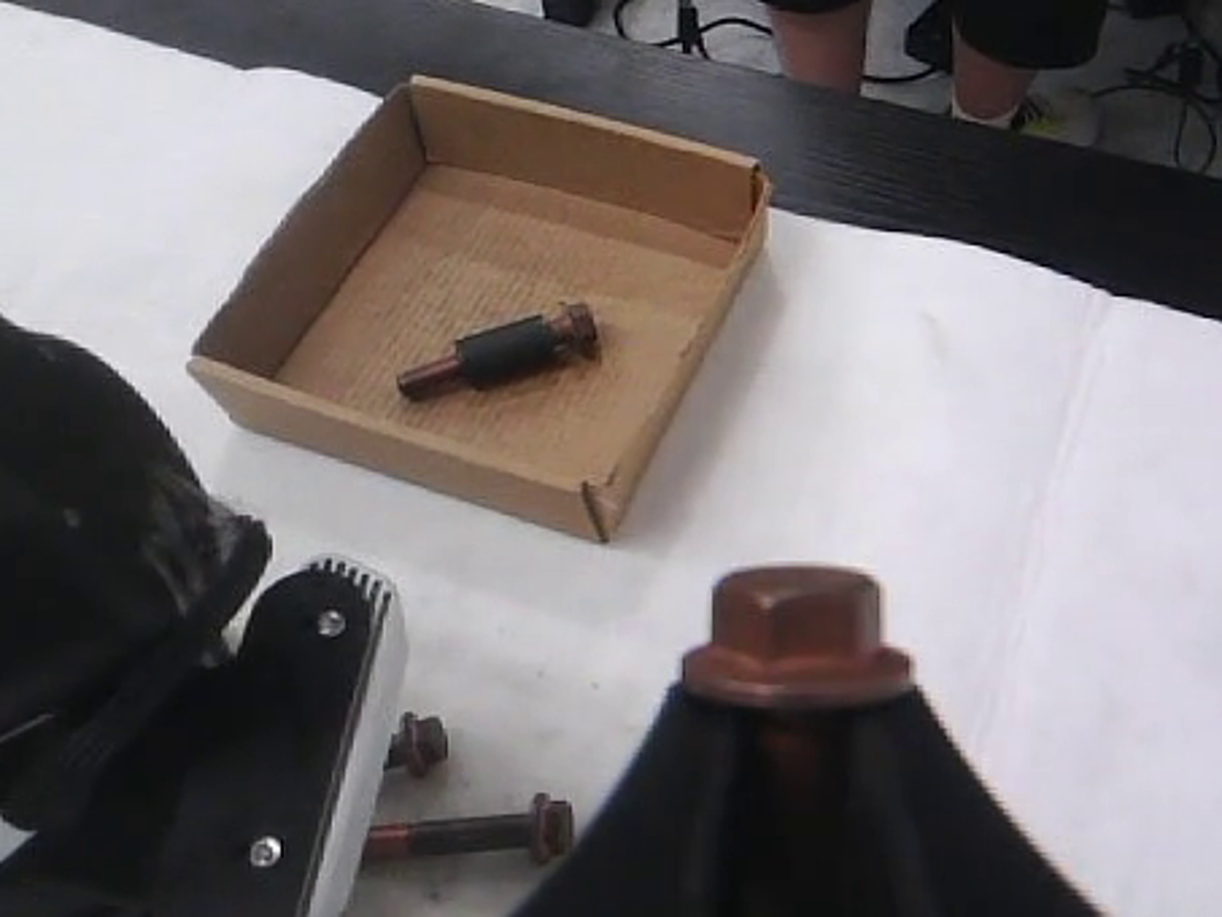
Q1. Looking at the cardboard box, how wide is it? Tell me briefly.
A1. 16.6 centimetres

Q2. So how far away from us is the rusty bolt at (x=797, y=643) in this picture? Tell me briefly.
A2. 11.0 centimetres, roughly.

